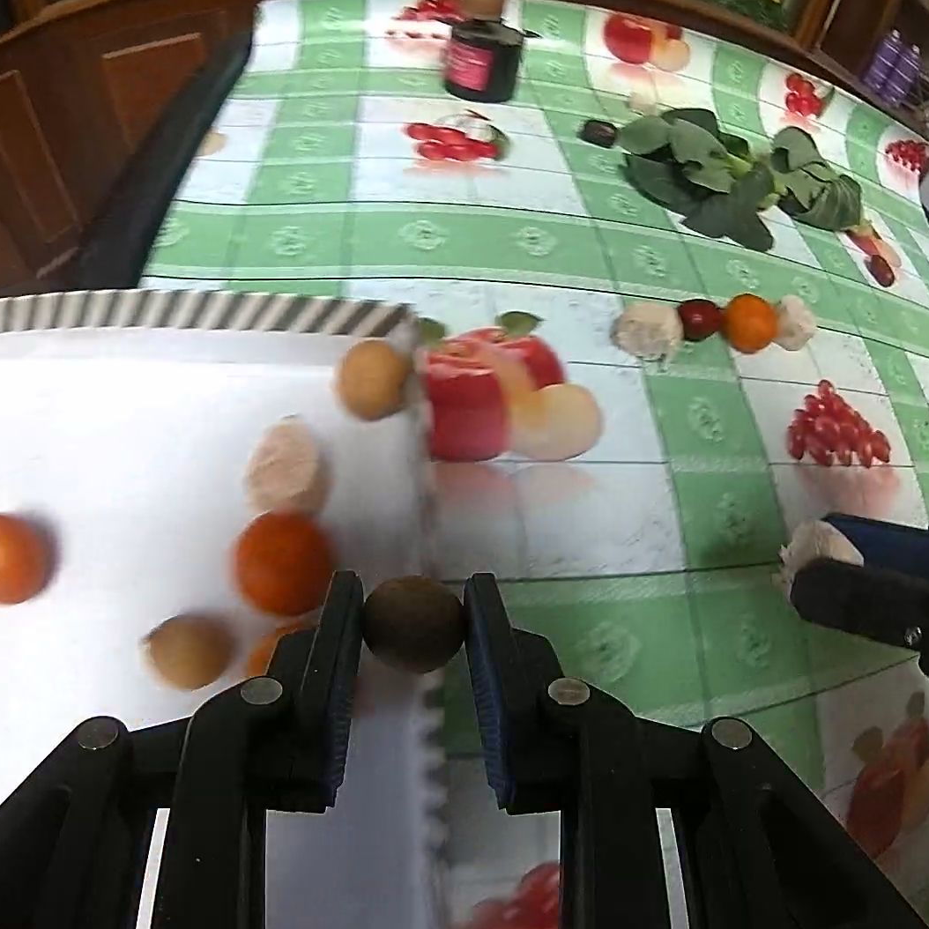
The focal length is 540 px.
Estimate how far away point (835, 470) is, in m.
0.216
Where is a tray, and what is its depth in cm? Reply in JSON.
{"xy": [110, 417], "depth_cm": 19.0}
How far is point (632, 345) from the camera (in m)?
0.231
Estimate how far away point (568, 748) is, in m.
0.072
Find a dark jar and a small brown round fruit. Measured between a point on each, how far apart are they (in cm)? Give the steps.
Dark jar: at (483, 51), depth ≈ 29.9 cm
Small brown round fruit: at (414, 620), depth ≈ 11.0 cm
Difference in the image plane ≈ 32.5 cm
Depth difference = 29.9 − 11.0 = 18.9 cm
Straight-line distance = √(difference in the image plane² + depth difference²) = √(32.5² + 18.9²) = 37.6 cm
